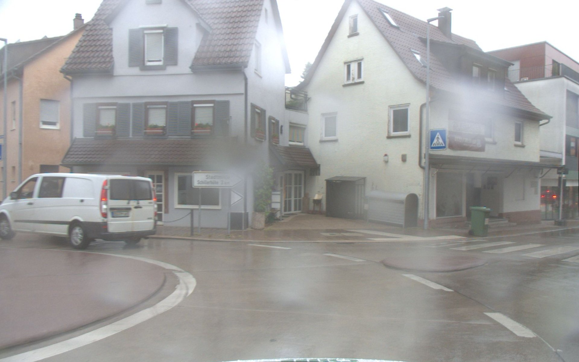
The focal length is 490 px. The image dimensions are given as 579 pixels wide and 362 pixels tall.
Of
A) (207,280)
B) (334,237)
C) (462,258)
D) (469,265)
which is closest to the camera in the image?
(207,280)

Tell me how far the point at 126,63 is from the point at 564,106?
2774 centimetres

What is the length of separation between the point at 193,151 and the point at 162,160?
1.02 m

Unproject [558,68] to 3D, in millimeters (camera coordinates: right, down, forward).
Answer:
(20473, -8094, 37778)

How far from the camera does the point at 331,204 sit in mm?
23171

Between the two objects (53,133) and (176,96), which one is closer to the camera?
(176,96)

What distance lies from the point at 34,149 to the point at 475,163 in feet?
69.9

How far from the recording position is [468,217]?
874 inches

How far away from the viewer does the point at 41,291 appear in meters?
6.37

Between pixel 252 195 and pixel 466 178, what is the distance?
12364mm

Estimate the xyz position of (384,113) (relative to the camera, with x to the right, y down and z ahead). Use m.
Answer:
(4.08, -2.78, 22.02)

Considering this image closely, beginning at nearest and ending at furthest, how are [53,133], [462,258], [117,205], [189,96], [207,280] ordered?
[207,280]
[462,258]
[117,205]
[189,96]
[53,133]

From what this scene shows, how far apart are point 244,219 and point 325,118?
30.0 ft

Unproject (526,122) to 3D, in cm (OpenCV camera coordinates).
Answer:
(1268, -292, 2662)

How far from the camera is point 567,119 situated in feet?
108

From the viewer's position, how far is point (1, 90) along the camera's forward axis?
27.9 meters

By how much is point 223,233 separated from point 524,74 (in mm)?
28721

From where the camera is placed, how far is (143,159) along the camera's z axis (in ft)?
57.6

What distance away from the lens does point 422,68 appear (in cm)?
2132

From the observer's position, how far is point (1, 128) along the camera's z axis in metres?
27.8

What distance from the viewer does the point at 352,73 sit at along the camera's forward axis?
76.7 feet

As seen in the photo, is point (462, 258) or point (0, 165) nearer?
point (462, 258)
